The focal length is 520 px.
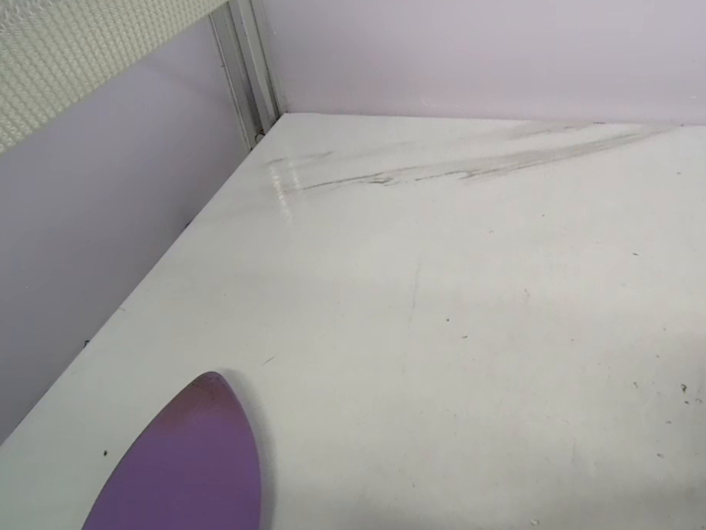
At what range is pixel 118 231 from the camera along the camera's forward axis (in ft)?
1.184

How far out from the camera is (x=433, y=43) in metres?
0.422

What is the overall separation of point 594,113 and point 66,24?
1.215 ft

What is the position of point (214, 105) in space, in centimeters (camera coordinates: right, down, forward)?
(-11.1, -12.0, 44.3)

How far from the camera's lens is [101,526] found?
20.5 centimetres

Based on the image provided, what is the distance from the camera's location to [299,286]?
0.300 m

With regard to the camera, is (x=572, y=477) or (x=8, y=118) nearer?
(x=8, y=118)

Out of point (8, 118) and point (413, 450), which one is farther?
point (413, 450)

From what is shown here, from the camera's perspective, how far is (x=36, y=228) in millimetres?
312

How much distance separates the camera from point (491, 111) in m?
0.434

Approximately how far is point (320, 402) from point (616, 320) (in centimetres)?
14.5

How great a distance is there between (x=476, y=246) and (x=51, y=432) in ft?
0.766

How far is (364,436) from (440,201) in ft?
0.545

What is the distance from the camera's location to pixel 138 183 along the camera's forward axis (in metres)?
0.376

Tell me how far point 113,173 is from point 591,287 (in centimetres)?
30.1

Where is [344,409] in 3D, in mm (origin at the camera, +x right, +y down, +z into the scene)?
(-3, 61, 233)

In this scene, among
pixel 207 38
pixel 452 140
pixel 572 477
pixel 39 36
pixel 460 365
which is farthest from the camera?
pixel 207 38

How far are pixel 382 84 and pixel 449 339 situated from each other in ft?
0.902

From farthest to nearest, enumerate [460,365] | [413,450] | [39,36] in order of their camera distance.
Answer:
[460,365]
[413,450]
[39,36]

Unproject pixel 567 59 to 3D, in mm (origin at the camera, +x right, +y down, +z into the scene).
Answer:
(163, -145, 389)

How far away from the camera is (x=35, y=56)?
15.4cm

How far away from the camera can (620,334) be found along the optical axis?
234mm

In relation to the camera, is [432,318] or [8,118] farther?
[432,318]
